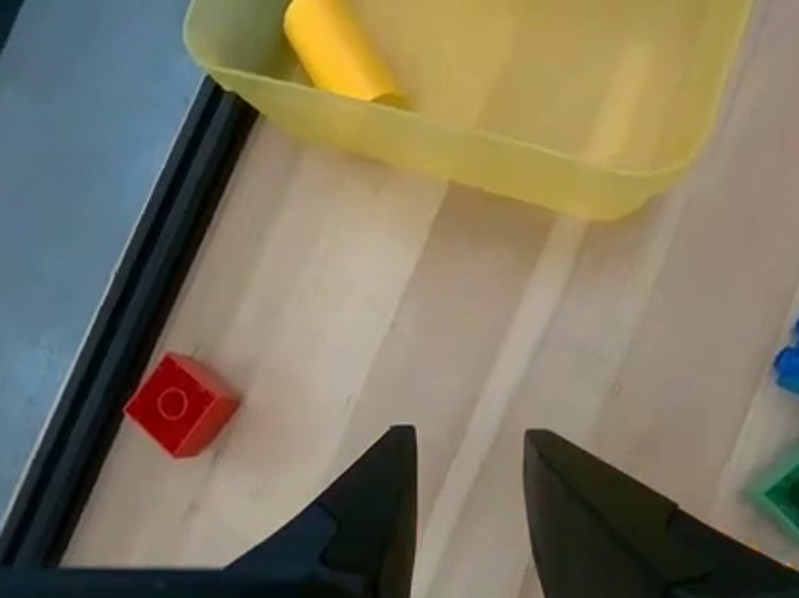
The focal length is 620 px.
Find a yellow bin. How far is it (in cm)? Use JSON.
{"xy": [547, 115], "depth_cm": 26.2}
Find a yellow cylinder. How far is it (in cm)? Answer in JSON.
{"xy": [335, 46], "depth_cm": 25.1}
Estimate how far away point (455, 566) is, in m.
0.244
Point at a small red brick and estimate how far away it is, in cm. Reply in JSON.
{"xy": [178, 404], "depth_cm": 25.6}
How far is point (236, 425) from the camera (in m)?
0.271
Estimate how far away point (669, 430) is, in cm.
23.5
